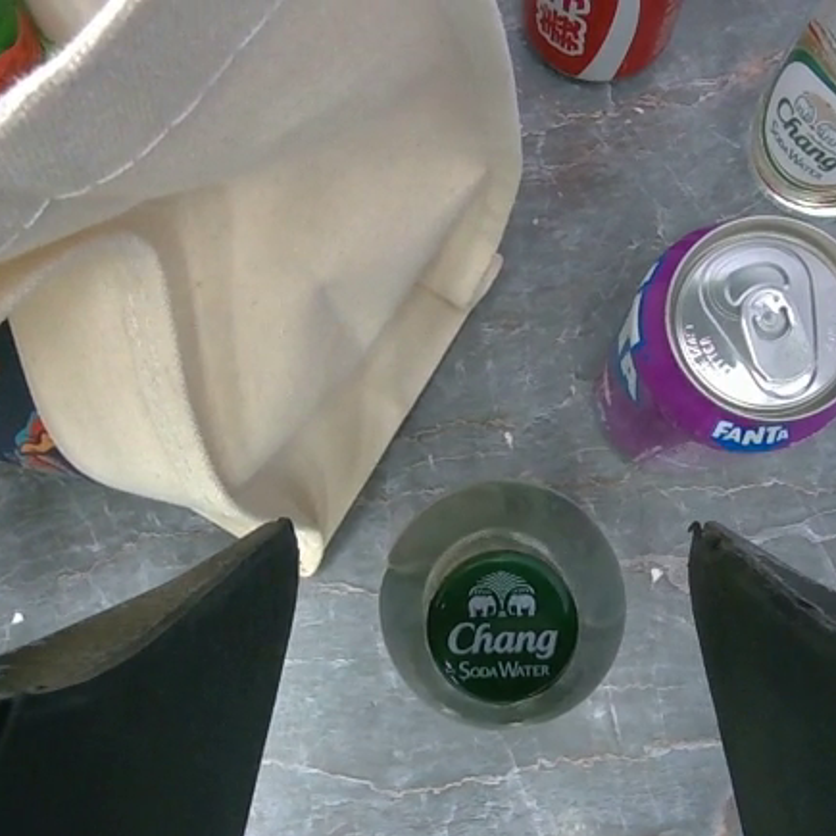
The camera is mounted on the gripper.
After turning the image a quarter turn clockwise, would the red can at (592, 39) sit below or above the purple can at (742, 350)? Above
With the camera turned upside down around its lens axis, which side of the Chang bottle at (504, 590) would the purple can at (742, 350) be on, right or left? Left
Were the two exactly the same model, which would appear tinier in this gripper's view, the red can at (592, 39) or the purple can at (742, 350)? The red can
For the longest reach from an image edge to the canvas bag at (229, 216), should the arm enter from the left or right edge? Right
